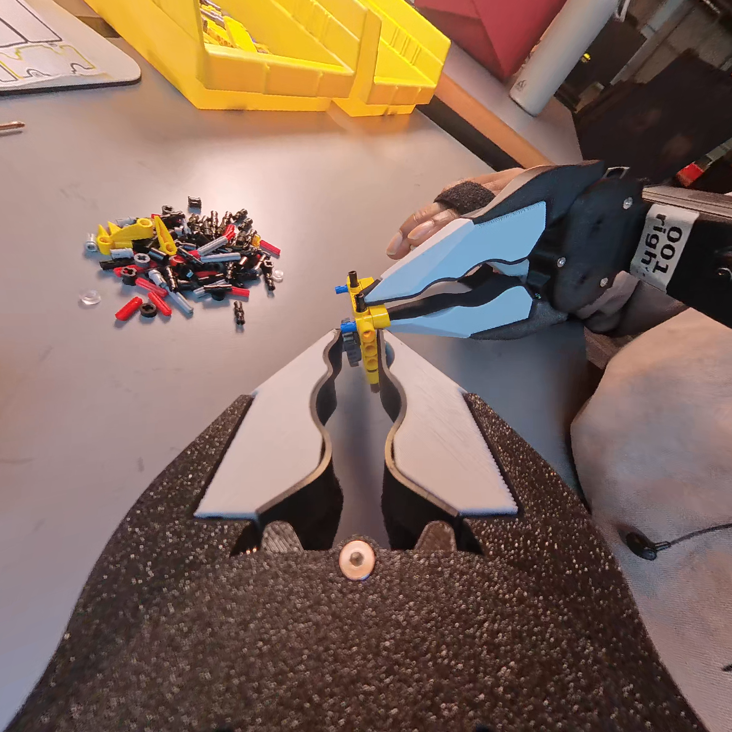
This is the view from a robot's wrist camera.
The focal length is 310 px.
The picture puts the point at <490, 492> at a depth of 6.8 cm.
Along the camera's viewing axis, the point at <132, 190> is 20.8 cm out.
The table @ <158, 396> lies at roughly 15.3 cm from the camera.
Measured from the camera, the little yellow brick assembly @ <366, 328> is 14.5 cm away.
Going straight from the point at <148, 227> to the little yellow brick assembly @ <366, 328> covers 14.8 cm.
